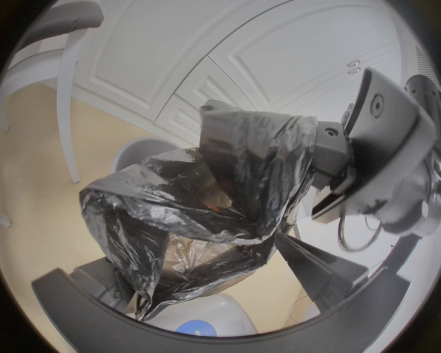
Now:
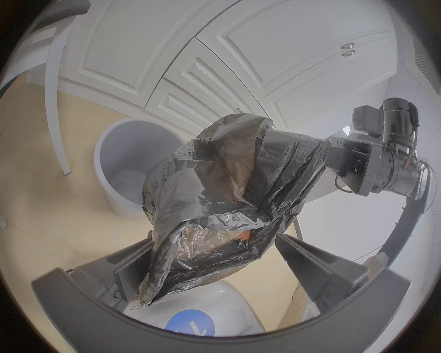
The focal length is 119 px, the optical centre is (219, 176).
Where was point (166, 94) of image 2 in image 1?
[177, 109]
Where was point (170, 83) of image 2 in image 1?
[181, 99]
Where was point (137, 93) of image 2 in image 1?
[149, 107]
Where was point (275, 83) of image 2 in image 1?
[282, 102]
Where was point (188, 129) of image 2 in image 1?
[196, 144]
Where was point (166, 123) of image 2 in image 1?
[175, 136]
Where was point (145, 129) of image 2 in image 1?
[157, 148]
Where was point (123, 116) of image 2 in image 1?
[133, 128]
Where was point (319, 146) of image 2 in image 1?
moved
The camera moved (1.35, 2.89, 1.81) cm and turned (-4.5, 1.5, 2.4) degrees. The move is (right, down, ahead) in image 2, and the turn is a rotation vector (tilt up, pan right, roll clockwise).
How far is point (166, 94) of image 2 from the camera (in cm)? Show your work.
Match in image 1: (177, 109)
Lens distortion: too large to triangulate
Estimated depth ≈ 41.1 cm
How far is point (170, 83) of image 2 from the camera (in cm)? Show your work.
Match in image 1: (181, 99)
Lens distortion: too large to triangulate
Estimated depth ≈ 37.1 cm
